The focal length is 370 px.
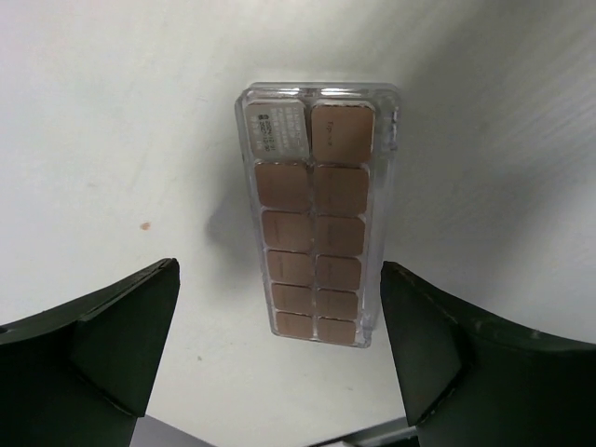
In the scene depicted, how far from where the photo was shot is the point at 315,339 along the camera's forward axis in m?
0.179

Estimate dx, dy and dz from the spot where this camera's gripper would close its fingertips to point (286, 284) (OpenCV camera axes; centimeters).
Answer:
(0.3, 0.8, 1.1)

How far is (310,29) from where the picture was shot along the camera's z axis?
10.7 centimetres

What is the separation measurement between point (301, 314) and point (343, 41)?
0.115 m

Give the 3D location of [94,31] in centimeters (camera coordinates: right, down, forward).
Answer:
(-6.5, -6.5, 12.0)

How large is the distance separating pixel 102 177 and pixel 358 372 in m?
0.179

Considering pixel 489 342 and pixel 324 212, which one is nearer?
pixel 489 342

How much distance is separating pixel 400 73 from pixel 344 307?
9.7 centimetres

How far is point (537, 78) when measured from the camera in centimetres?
10.3

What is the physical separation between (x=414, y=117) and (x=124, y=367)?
0.381 ft

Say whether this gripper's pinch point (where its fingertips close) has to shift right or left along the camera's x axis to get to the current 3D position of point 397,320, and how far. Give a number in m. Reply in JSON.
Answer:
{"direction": "right", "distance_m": 0.042}

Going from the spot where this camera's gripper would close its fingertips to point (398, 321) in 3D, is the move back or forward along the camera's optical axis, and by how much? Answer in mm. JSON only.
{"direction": "back", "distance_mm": 26}

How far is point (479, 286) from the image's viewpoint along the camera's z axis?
6.24 inches

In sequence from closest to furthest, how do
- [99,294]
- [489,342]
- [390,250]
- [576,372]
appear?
[576,372]
[489,342]
[99,294]
[390,250]

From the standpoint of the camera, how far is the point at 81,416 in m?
0.083

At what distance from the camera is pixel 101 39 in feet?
0.398

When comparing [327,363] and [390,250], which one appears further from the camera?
[327,363]

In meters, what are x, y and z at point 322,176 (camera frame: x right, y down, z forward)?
(0.011, -0.017, 0.124)

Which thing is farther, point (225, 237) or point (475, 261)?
point (225, 237)

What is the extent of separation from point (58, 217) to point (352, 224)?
151 millimetres

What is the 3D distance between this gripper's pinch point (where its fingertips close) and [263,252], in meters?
0.010

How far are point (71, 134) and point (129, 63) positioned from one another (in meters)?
0.047

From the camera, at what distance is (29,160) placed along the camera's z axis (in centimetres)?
16.4

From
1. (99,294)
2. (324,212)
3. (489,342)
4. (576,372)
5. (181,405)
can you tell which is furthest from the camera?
(181,405)

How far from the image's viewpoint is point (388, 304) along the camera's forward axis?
137 mm

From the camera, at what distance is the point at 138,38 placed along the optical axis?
0.390 ft

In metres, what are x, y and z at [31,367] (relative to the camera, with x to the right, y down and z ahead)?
(-0.048, 0.026, 0.067)
